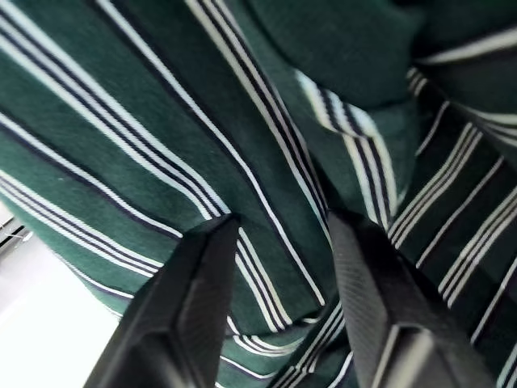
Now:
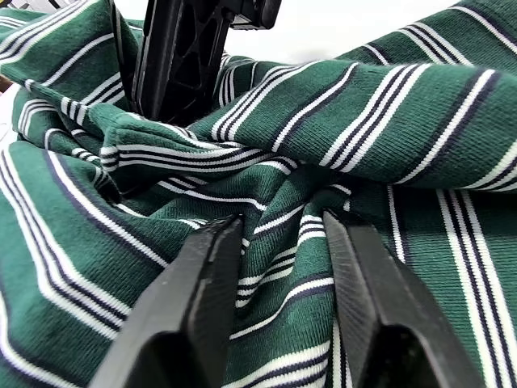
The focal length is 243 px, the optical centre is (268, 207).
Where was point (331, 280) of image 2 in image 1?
moved
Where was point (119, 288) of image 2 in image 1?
moved
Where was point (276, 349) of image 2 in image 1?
moved
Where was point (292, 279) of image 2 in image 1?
moved
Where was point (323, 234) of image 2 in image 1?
moved
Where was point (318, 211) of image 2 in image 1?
moved
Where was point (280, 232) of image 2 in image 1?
moved
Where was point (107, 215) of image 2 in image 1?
moved
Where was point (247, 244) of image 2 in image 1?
moved
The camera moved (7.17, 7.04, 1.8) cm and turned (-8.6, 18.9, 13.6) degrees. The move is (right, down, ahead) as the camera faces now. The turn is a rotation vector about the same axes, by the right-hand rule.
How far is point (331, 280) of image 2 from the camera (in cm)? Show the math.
Match in image 1: it moved, so can't triangulate
Estimated depth: about 8.0 cm
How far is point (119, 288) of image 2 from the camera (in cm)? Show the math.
Match in image 1: it moved, so can't triangulate
Estimated depth: about 7.3 cm
